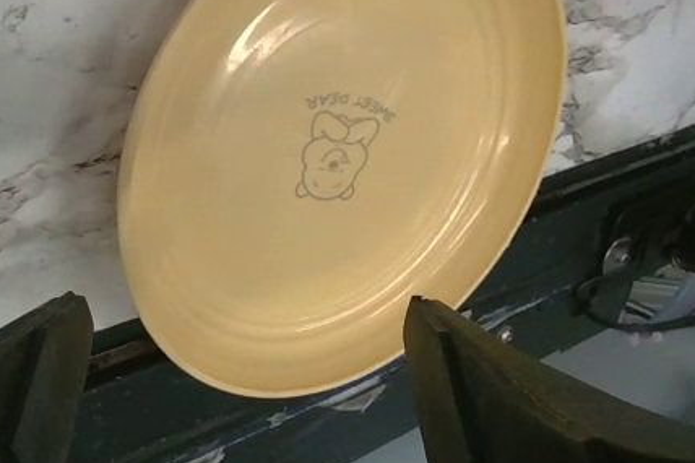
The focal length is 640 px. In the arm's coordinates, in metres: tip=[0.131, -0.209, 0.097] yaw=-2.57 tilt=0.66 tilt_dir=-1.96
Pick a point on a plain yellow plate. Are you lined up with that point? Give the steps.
Plain yellow plate: at (351, 103)
Going straight down, the gripper lands at: (137, 202)
Error right in the image ≈ 0.093 m
Error up in the image ≈ 0.012 m
Image right, in the arm's axes = (cos(yaw), sin(yaw)) = (cos(-2.57), sin(-2.57)) = (-0.841, -0.541)
Image up, in the arm's axes = (-sin(yaw), cos(yaw)) = (0.541, -0.841)
Move = error right * image right + error up * image up = 0.093 * (-0.841, -0.541) + 0.012 * (0.541, -0.841) = (-0.072, -0.060) m
New position = tip + move = (0.131, -0.209) + (-0.072, -0.060) = (0.059, -0.269) m
Length of the move = sqrt((-0.072)^2 + (-0.060)^2) = 0.094 m
Lined up (within 0.02 m)? 0.094 >= 0.02, so no
